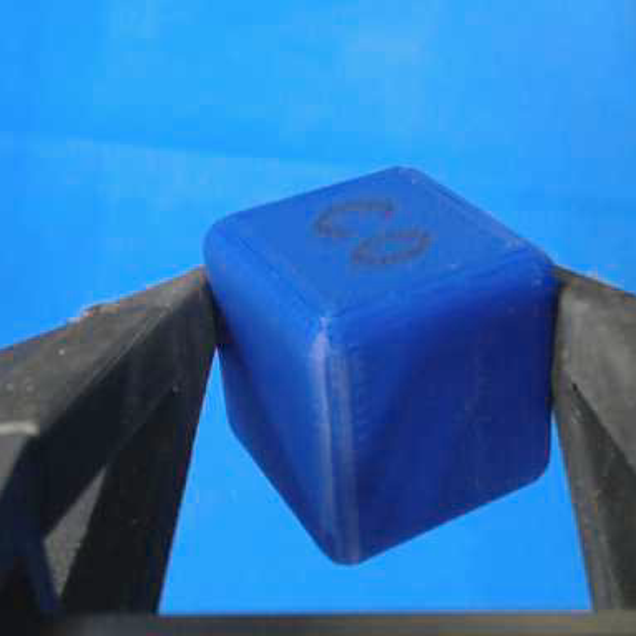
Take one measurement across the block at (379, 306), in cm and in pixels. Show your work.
Real size ≈ 5.6 cm
Endpoints: (344, 182), (442, 524)
Size in pixels = √((442 - 344)² + (524 - 182)²) = 356 px
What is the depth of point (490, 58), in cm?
63.3
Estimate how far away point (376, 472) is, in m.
0.147
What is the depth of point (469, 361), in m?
0.148
